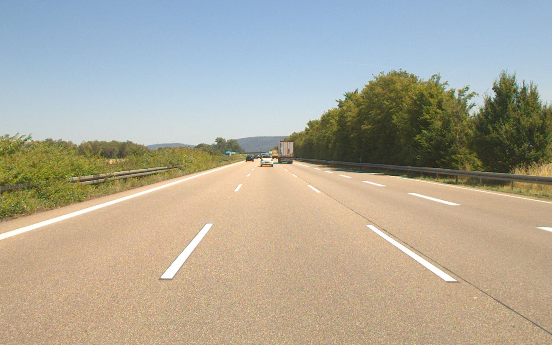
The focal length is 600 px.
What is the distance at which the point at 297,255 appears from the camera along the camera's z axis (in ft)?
30.3

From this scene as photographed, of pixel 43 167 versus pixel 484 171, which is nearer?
pixel 43 167

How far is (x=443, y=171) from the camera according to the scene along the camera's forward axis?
124ft

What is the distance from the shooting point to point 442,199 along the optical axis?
2144 centimetres

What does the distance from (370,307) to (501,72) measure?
30.9m

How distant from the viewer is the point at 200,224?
43.3 feet

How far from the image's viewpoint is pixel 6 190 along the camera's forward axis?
14867 mm

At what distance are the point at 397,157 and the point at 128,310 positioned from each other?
5194cm

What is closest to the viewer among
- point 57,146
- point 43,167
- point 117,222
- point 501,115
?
point 117,222

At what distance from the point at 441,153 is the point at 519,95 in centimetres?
984

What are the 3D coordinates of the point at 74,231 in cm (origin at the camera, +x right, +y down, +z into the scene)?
(-402, 111, 1196)

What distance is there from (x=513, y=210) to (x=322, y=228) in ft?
24.3

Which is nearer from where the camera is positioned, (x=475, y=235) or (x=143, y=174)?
(x=475, y=235)

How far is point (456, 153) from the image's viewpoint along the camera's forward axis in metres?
41.0

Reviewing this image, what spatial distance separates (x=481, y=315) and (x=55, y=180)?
1477cm

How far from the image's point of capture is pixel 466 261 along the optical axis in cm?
889

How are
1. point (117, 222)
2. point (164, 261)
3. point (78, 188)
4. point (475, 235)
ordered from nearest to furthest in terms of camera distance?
point (164, 261) → point (475, 235) → point (117, 222) → point (78, 188)

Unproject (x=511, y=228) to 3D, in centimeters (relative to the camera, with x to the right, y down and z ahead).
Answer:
(506, 115, 1280)

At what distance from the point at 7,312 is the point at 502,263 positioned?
21.6ft

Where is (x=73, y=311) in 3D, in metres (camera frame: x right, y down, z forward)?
(-1.98, 1.29, 5.88)

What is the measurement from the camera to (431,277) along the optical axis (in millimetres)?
7711

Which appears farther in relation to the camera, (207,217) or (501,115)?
(501,115)

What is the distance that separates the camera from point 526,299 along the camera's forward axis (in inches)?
257
